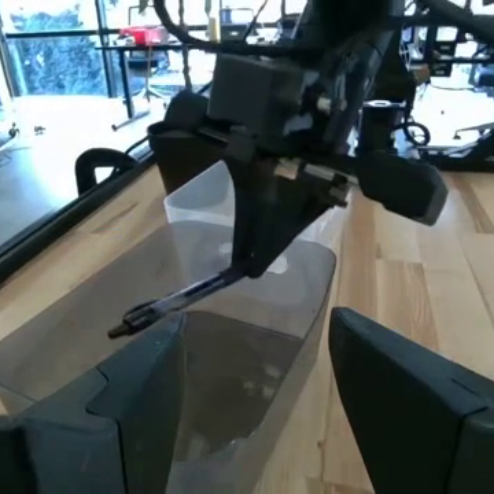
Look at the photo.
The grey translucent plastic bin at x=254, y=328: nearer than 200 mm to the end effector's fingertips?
no
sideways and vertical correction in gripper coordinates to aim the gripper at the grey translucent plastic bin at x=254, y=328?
right 22 mm; down 129 mm
